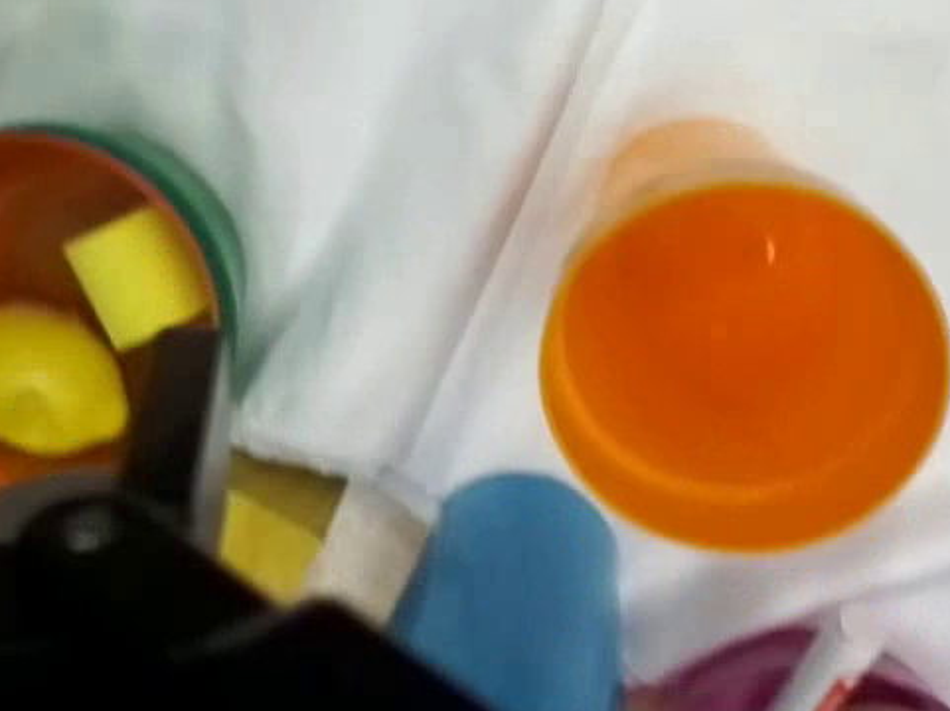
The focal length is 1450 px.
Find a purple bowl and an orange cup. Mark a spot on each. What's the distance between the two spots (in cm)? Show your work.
Purple bowl: at (751, 680), depth ≈ 46.3 cm
Orange cup: at (743, 368), depth ≈ 35.4 cm
Gap in the image plane ≈ 11.4 cm
Depth gap = 46.3 - 35.4 = 10.9 cm
Straight-line distance = sqrt(gap in the image plane^2 + depth gap^2) = sqrt(11.4^2 + 10.9^2) = 15.8 cm
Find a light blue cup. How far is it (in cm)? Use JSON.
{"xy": [512, 603], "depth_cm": 39.8}
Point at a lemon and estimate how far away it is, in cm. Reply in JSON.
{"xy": [36, 382], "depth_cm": 44.9}
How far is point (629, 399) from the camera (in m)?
0.351
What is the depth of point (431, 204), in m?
0.458
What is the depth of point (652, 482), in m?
0.341
